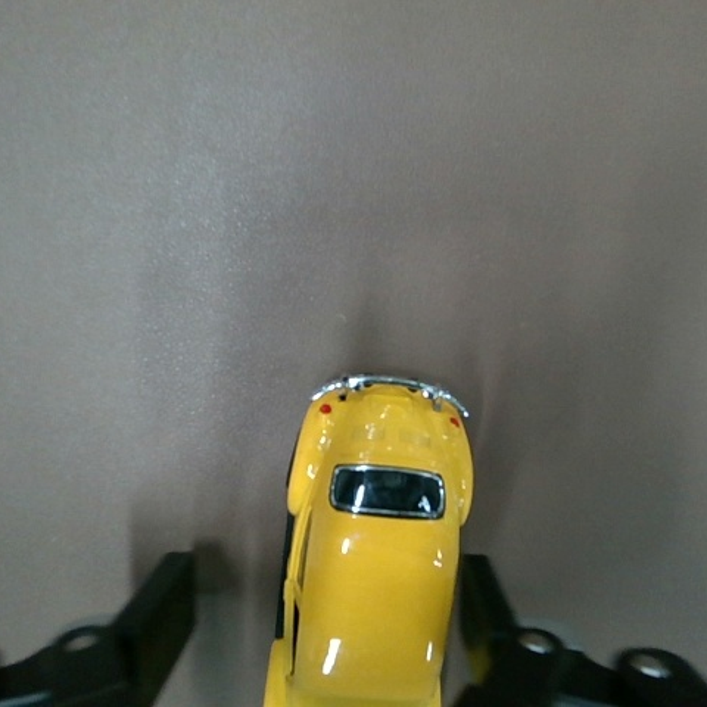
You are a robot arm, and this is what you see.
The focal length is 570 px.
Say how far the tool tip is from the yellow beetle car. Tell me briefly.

Estimated at 5.4 centimeters.

